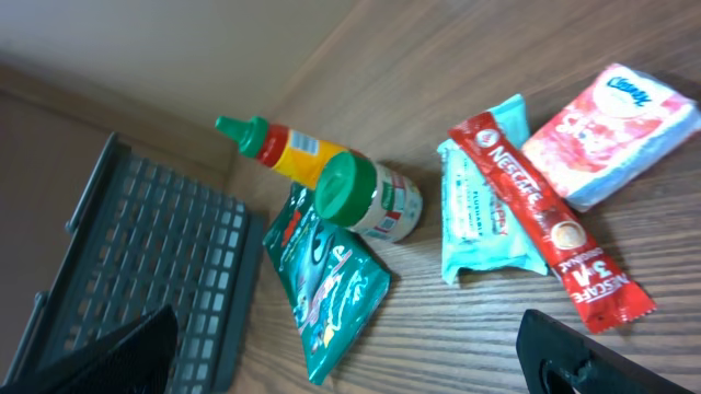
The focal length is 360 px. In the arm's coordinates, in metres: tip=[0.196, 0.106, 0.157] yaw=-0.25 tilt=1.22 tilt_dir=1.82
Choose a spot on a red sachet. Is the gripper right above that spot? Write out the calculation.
Red sachet: pixel (611, 301)
Spot straight below the gripper: (609, 367)
Gap right in the picture ≈ 0.015 m
Gap up in the picture ≈ 0.031 m
Picture right, in the arm's axes = (cos(yaw), sin(yaw)) = (cos(-0.25), sin(-0.25)) = (0.969, -0.247)
Picture up, in the arm's axes = (-sin(yaw), cos(yaw)) = (0.247, 0.969)
Move = gap right · picture right + gap up · picture up = 0.015 · (0.969, -0.247) + 0.031 · (0.247, 0.969) = (0.022, 0.026) m
Target = tip + move = (0.196, 0.106) + (0.022, 0.026) = (0.218, 0.132) m
Distance to move = √(0.022² + 0.026²) = 0.034 m
Lined up (within 0.02 m)? 0.034 ≥ 0.02, so no
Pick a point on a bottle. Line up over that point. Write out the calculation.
Bottle: pixel (288, 151)
Spot straight below the gripper: (609, 367)
Gap right in the picture ≈ -0.174 m
Gap up in the picture ≈ 0.195 m
Picture right, in the arm's axes = (cos(yaw), sin(yaw)) = (cos(-0.25), sin(-0.25)) = (0.969, -0.247)
Picture up, in the arm's axes = (-sin(yaw), cos(yaw)) = (0.247, 0.969)
Move = gap right · picture right + gap up · picture up = -0.174 · (0.969, -0.247) + 0.195 · (0.247, 0.969) = (-0.120, 0.232) m
Target = tip + move = (0.196, 0.106) + (-0.120, 0.232) = (0.076, 0.338) m
Distance to move = √((-0.120)² + 0.232²) = 0.261 m
Lined up before moving (within 0.02 m)? 0.261 ≥ 0.02, so no
